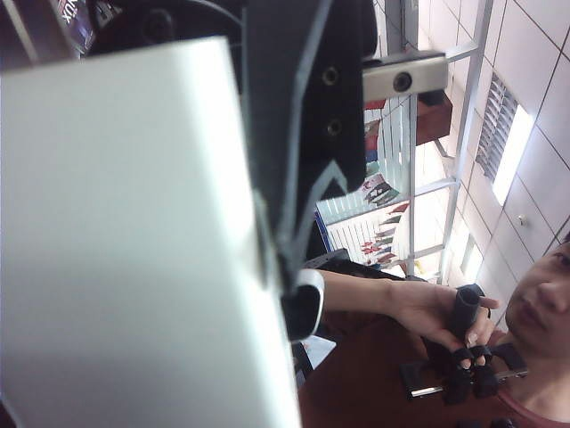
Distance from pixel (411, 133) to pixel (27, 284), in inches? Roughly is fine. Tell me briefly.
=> Pixel (27, 284) and pixel (411, 133) are 99 inches apart.
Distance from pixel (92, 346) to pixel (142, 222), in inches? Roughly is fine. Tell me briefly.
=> Pixel (142, 222) and pixel (92, 346) are 1 inch apart.
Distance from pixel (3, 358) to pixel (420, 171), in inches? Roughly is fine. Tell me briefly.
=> Pixel (420, 171) and pixel (3, 358) are 125 inches apart.
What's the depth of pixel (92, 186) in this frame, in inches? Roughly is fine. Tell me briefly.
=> Relative to the camera, pixel (92, 186) sits at a depth of 3 inches.
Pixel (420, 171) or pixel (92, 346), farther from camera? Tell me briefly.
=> Of pixel (420, 171) and pixel (92, 346), the camera is farther from pixel (420, 171).
